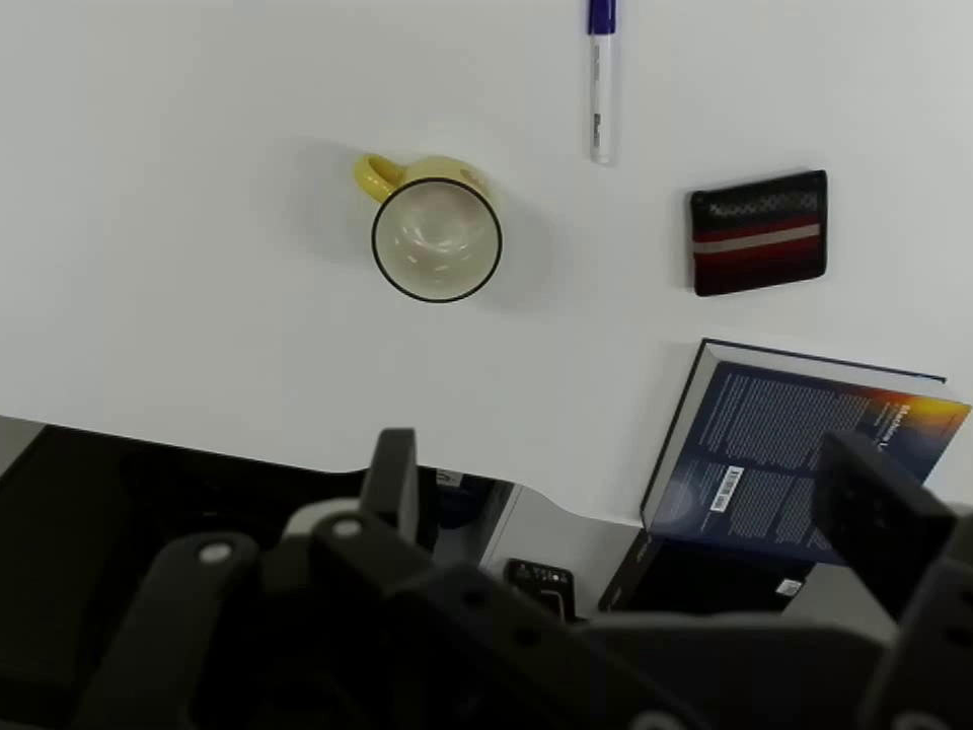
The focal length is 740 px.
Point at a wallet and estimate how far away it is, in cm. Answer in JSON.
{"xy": [762, 219], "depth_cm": 60.2}
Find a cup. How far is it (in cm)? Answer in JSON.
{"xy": [438, 231], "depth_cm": 59.9}
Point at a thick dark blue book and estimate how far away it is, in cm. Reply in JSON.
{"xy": [766, 398], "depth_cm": 65.5}
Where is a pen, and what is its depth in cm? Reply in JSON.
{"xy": [600, 148], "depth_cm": 58.9}
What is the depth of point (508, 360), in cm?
69.2
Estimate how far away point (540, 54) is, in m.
0.560
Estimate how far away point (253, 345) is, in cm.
68.9
